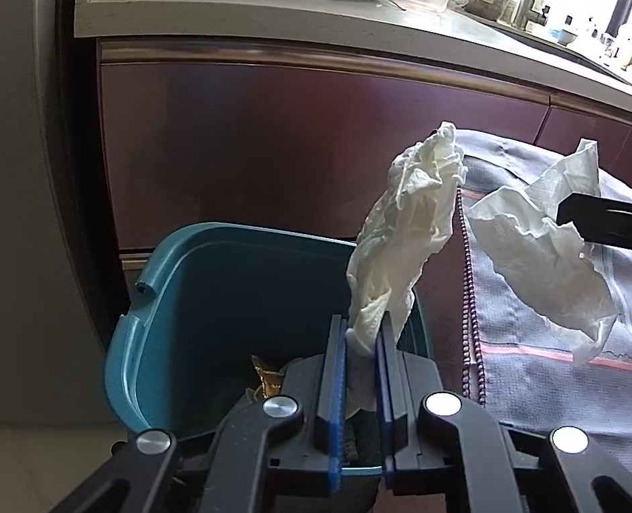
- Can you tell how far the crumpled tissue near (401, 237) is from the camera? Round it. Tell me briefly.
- The camera is separated from the crumpled tissue near (401, 237) by 0.13 m.
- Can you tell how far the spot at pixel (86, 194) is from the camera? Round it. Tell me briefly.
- The camera is separated from the spot at pixel (86, 194) by 0.53 m.
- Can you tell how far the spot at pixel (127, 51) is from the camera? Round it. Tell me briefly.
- The camera is separated from the spot at pixel (127, 51) by 0.39 m.
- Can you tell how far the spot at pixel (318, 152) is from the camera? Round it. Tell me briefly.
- The camera is separated from the spot at pixel (318, 152) by 0.56 m.
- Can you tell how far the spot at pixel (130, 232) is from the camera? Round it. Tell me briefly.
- The camera is separated from the spot at pixel (130, 232) by 0.58 m.
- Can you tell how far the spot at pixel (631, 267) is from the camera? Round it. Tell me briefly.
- The camera is separated from the spot at pixel (631, 267) by 0.28 m.
